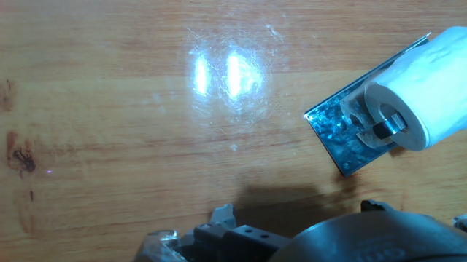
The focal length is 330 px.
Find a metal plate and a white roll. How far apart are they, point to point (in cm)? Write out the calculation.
Metal plate: at (352, 155), depth ≈ 41.8 cm
White roll: at (419, 89), depth ≈ 31.5 cm
Gap in the image plane ≈ 7.4 cm
Depth gap = 41.8 - 31.5 = 10.3 cm
Straight-line distance = sqrt(gap in the image plane^2 + depth gap^2) = sqrt(7.4^2 + 10.3^2) = 12.7 cm
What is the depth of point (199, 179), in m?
0.43
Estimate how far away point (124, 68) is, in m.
0.42
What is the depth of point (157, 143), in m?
0.43
